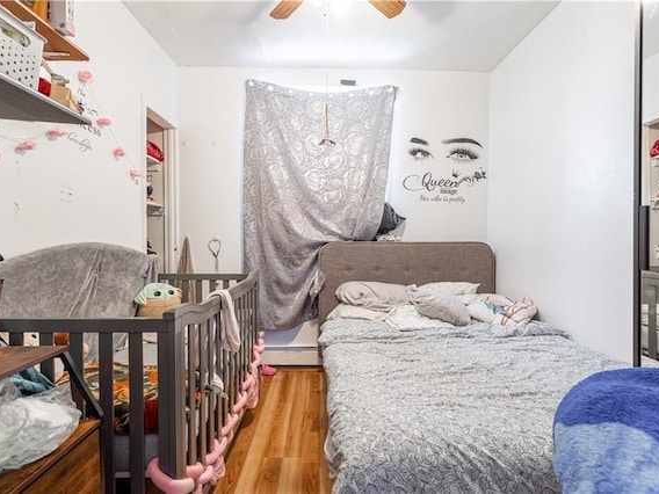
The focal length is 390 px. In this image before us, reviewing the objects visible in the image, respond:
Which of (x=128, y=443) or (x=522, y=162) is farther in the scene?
(x=522, y=162)

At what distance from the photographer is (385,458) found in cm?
110

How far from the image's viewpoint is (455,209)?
10.5 feet

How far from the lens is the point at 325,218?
308 cm

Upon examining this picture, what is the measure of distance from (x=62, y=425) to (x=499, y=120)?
3.20m

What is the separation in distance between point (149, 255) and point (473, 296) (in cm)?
223

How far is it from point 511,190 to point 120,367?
2689 mm

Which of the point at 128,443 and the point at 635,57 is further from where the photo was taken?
the point at 635,57

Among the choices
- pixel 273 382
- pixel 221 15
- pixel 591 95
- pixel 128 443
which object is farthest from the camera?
pixel 273 382

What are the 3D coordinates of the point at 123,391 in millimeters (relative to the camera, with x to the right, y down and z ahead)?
(-749, 526, 1402)

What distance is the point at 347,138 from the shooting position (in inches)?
121

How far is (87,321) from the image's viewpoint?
45.6 inches

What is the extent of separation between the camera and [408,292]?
2775 mm

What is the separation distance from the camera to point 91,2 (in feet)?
6.39

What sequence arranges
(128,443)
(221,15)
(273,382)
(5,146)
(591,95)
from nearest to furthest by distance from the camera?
(128,443), (5,146), (591,95), (221,15), (273,382)

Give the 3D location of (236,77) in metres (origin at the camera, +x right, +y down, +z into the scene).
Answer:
(-0.75, -1.37, 3.10)

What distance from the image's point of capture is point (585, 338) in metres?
2.06

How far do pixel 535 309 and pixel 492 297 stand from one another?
34 centimetres

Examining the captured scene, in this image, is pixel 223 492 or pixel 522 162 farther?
pixel 522 162

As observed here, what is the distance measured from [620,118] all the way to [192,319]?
2.05 m

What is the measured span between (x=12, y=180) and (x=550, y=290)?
2.78 meters

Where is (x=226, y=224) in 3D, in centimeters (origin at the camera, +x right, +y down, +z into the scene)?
(-83, -18, 313)

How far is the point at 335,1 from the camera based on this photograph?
7.28 ft
